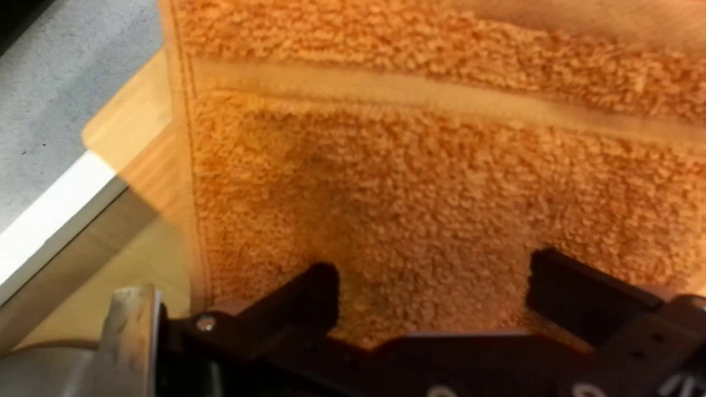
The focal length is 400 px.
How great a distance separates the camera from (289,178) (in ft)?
0.396

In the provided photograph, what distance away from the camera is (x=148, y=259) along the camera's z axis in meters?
0.228

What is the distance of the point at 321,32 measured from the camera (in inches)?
4.25

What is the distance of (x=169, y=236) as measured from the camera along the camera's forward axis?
0.733ft

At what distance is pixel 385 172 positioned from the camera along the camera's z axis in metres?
0.116

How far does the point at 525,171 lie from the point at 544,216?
16 millimetres

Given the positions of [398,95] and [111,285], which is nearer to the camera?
[398,95]

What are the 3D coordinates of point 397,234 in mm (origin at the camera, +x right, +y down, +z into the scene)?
(14, 11, 123)

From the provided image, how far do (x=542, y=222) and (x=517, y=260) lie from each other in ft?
0.047

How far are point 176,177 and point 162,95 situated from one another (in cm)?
2.4

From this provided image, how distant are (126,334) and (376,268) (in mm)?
70

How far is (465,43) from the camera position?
109 millimetres

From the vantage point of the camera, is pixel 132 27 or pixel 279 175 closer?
pixel 279 175

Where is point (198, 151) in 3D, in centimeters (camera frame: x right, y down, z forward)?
(-4.3, -1.3, 11.4)

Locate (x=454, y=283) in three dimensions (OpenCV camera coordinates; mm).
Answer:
(33, 27, 129)

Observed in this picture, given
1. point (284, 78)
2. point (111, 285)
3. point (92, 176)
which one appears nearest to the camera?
point (284, 78)

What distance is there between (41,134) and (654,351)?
78.9 cm

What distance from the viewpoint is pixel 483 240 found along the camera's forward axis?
124 millimetres

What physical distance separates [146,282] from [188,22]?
0.175 metres

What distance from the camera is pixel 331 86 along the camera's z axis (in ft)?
0.370

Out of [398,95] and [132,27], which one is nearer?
[398,95]

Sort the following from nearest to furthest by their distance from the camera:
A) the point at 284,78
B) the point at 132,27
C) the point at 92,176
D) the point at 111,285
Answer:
1. the point at 284,78
2. the point at 92,176
3. the point at 111,285
4. the point at 132,27

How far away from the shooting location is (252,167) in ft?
0.389
